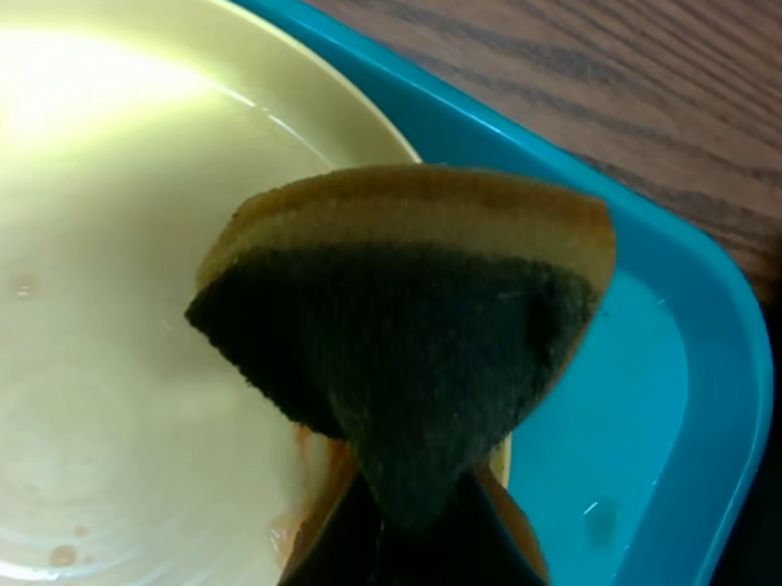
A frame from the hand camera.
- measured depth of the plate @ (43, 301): 12 centimetres
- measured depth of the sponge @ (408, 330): 7 centimetres
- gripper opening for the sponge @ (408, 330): 4 centimetres
